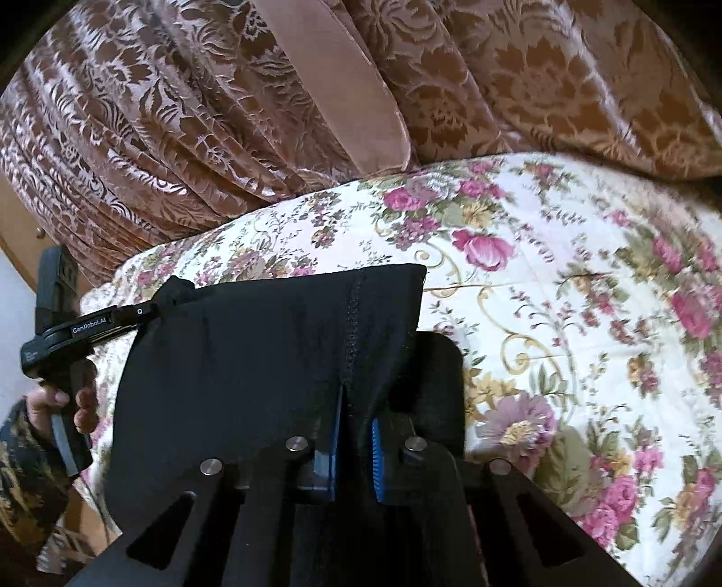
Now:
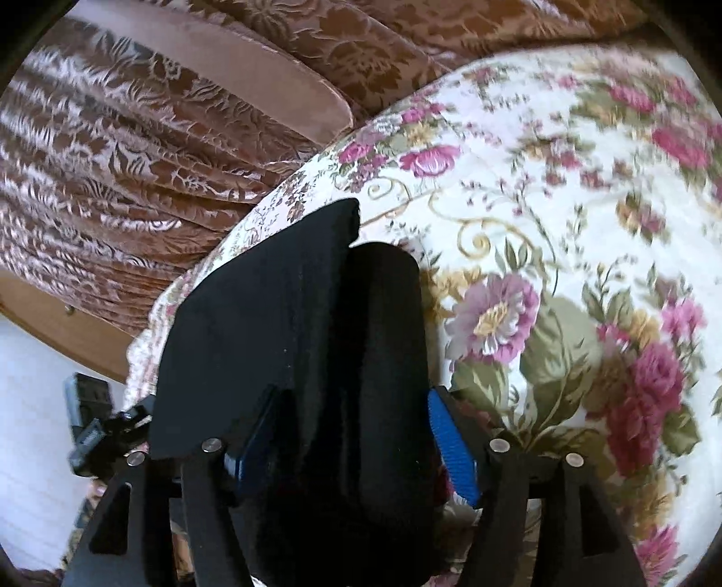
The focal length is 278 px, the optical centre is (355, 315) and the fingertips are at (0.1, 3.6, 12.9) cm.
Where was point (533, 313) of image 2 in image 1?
[549, 435]
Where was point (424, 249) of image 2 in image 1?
[469, 347]
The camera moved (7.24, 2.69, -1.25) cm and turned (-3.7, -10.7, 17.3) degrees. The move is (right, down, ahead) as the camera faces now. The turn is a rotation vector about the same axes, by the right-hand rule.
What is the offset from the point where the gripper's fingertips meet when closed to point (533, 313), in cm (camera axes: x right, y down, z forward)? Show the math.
In image 1: (549, 435)
Lens distortion: too large to triangulate
Depth by eye ≈ 12.4 cm
Right of the camera ≈ 9.3 cm
Down from the camera ≈ -0.1 cm
From the fingertips = (right, down, depth) − fingertips = (9.3, -0.1, 12.4) − (0.1, 3.6, 12.9) = (9.2, -3.7, -0.5) cm
Would the fingertips close on that exact spot? no
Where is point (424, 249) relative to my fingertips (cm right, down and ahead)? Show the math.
In image 1: (469, 347)
Lens distortion: small
With the camera's turn undone = (469, 347) rotated by (3.7, 10.7, -17.3) degrees = (537, 284)
Parallax in x = 537 − 424 = 113 px
Pixels from centre = 537 − 355 = 182 px
Depth = (focal length × move right − pixels from centre × move ahead) ÷ parallax = (278 × 7.24 − 182 × (-1.25)) ÷ 113 = (2012.72 − (-227.5)) ÷ 113 = 2240.22 ÷ 113 = 19.8 cm
Right of the camera ≈ 5.2 cm
Down from the camera ≈ -4.9 cm
From the fingertips = (right, down, depth) − fingertips = (5.2, -4.9, 19.8) − (0.1, 3.6, 12.9) = (5.1, -8.5, 6.9) cm
Would the fingertips close on that exact spot? no
